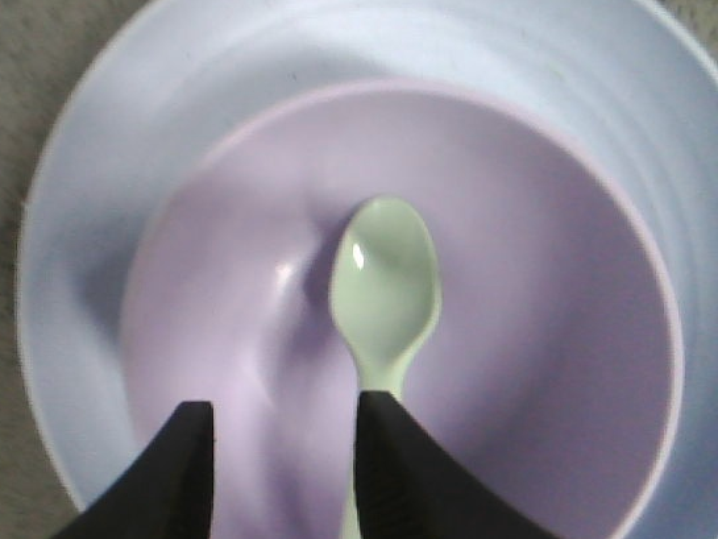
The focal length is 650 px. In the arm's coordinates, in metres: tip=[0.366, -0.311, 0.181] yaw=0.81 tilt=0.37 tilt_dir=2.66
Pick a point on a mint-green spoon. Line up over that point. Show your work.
Mint-green spoon: pixel (385, 295)
Spot straight below the gripper: (307, 360)
Offset right in the image ≈ 0.023 m
Offset up in the image ≈ 0.022 m
Image right, in the arm's axes = (cos(yaw), sin(yaw)) = (cos(0.81), sin(0.81)) = (0.689, 0.724)
Image up, in the arm's axes = (-sin(yaw), cos(yaw)) = (-0.724, 0.689)
Move = offset right × image right + offset up × image up = 0.023 × (0.689, 0.724) + 0.022 × (-0.724, 0.689) = (0.000, 0.032) m
Target = tip + move = (0.366, -0.311) + (0.000, 0.032) = (0.366, -0.279) m
Distance to move = √(0.000² + 0.032²) = 0.032 m
Already lined up (within 0.02 m)? 0.032 ≥ 0.02, so no
